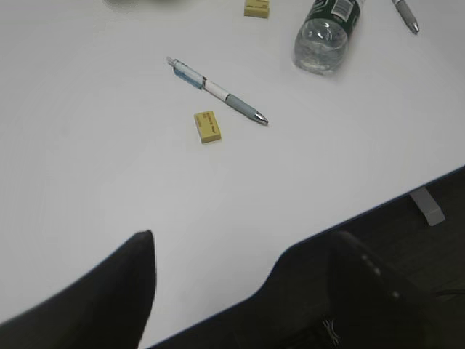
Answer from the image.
the eraser @ column 208, row 127 L/R - left
the pen @ column 219, row 91 left/right of gripper - left
